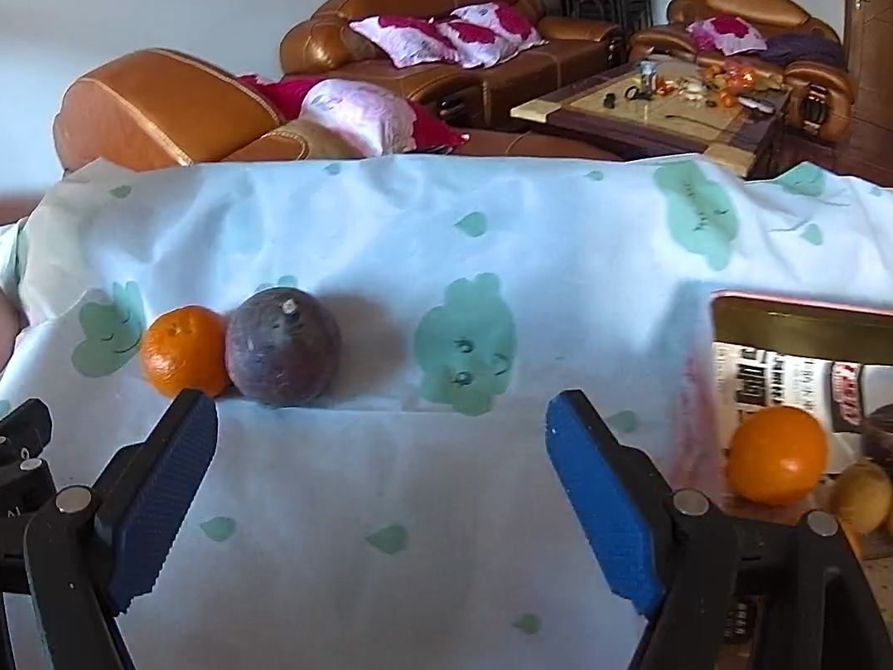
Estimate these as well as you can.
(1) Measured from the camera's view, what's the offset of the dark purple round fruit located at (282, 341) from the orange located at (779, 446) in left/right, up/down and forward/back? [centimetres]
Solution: 17.0 left, 3.0 up, 7.2 forward
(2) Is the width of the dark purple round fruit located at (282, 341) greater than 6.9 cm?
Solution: no
